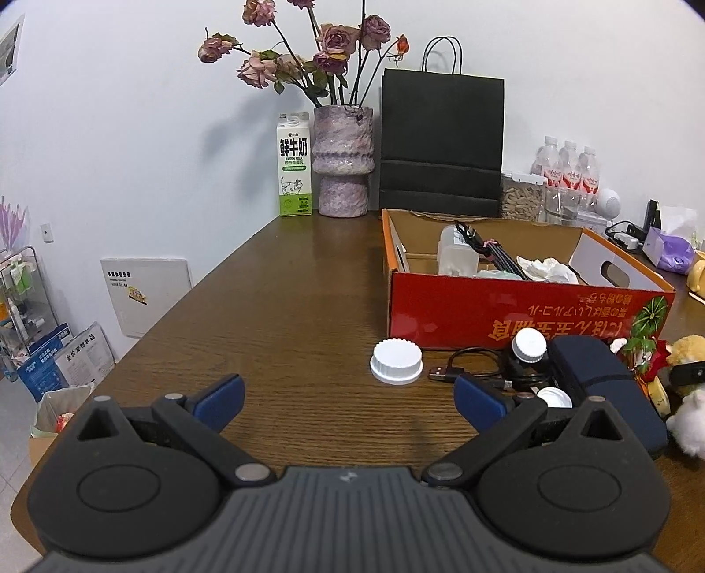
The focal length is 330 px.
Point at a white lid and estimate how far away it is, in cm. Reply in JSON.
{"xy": [397, 362], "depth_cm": 24.2}
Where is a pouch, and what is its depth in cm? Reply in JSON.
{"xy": [608, 388], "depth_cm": 17.8}
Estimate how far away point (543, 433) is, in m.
0.08
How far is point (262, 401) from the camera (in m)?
0.23
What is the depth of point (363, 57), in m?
0.52
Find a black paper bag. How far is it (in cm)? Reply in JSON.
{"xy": [441, 141], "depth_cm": 60.1}
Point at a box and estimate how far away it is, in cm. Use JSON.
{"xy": [520, 309], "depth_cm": 24.7}
